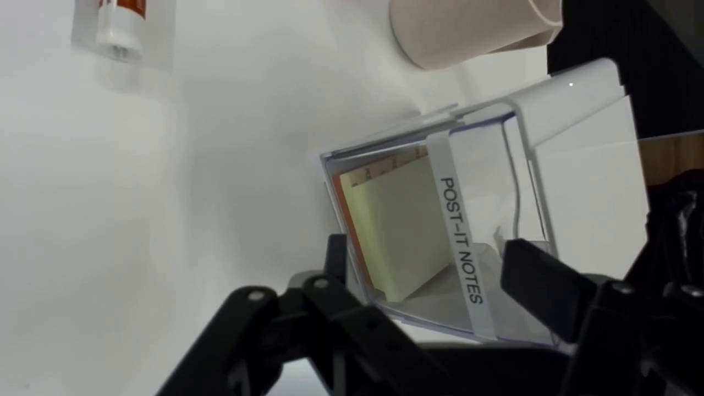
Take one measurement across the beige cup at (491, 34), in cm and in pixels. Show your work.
Actual size ~ 11.2 cm
Opposite edges: (395, 34), (556, 34)
Size in pixels = 556 - 395 = 161 px
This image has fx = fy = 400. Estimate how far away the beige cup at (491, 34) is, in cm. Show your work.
Depth = focal length * actual size / size in pixels = 400 * 11.2 / 161 = 27.8 cm
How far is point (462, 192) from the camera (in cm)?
16.4
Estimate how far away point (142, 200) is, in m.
0.191
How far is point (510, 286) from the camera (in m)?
0.160
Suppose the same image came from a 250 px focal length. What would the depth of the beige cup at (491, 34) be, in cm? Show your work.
Depth = focal length * actual size / size in pixels = 250 * 11.2 / 161 = 17.4 cm
